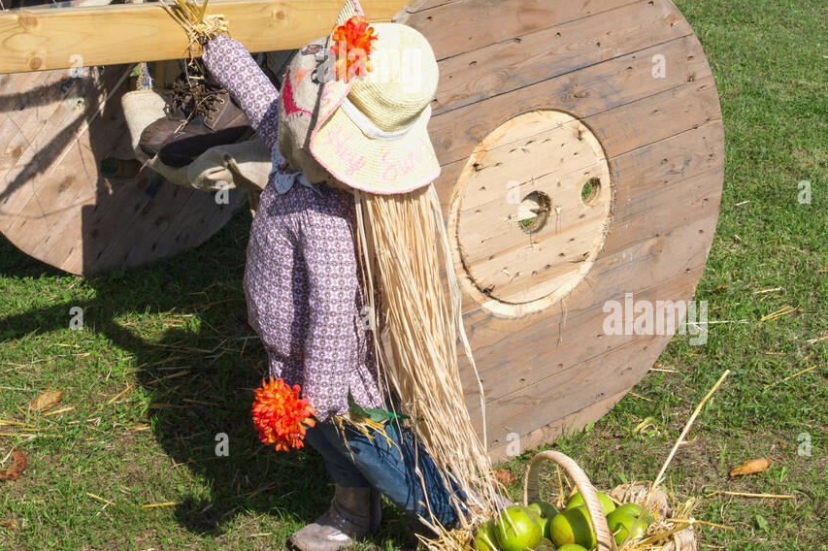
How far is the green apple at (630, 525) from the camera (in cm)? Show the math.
Endpoints: (609, 530), (652, 514)
Real span ≈ 10.4 cm
Apparent span = √((652 - 609)² + (530 - 514)²) = 46 px
Focal length ≈ 1210 px
Depth = focal length · real span / apparent span = 1210 · 10.4 / 46 = 273.6 cm
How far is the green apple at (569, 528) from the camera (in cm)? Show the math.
Endpoints: (548, 535), (594, 535)
Real span ≈ 10.3 cm
Apparent span = 594 - 548 = 46 px
Depth = focal length · real span / apparent span = 1210 · 10.3 / 46 = 270.9 cm
